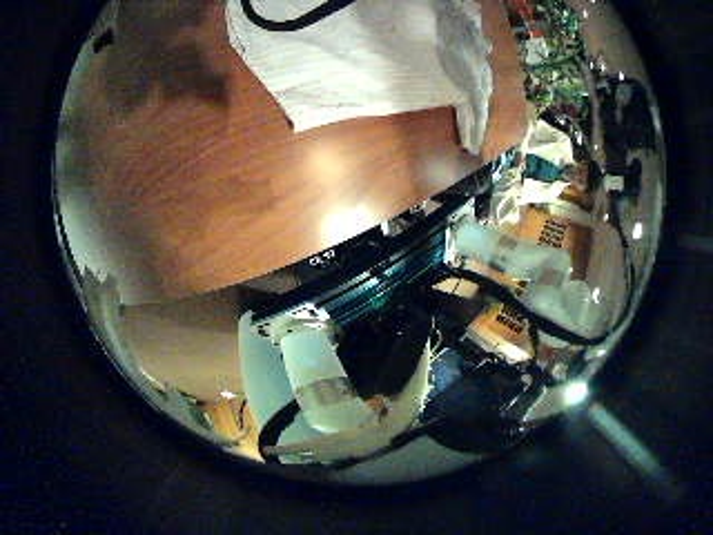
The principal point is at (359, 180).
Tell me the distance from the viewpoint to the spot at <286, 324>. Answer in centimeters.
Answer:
22 centimetres.
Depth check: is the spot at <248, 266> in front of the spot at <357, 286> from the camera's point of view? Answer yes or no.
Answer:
Yes.
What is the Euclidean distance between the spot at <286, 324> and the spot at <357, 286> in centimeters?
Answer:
15 centimetres.
